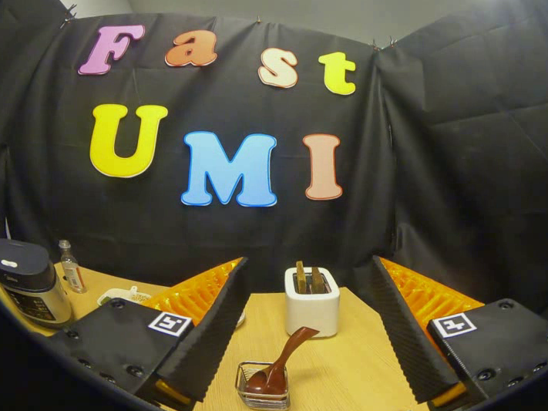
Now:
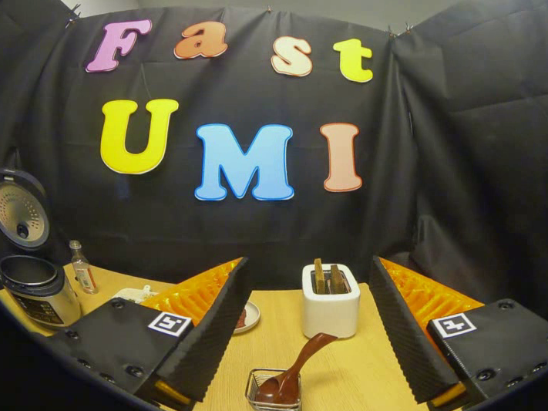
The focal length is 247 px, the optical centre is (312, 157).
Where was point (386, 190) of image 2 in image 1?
[366, 198]
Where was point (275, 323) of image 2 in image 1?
[259, 320]
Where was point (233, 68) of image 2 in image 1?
[221, 77]
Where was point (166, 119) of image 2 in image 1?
[155, 125]
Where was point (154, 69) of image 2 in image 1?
[145, 75]
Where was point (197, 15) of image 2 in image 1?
[189, 23]
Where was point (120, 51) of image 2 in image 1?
[113, 55]
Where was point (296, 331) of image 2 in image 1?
[279, 328]
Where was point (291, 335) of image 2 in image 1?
[275, 332]
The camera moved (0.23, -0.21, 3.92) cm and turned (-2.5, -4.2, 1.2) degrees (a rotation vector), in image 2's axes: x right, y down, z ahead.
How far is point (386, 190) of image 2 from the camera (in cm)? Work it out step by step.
In image 1: (366, 198)
Lens distortion: too large to triangulate
Depth ≈ 95.6 cm
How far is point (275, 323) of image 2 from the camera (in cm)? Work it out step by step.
In image 1: (259, 320)
Lens distortion: too large to triangulate
Depth ≈ 49.0 cm
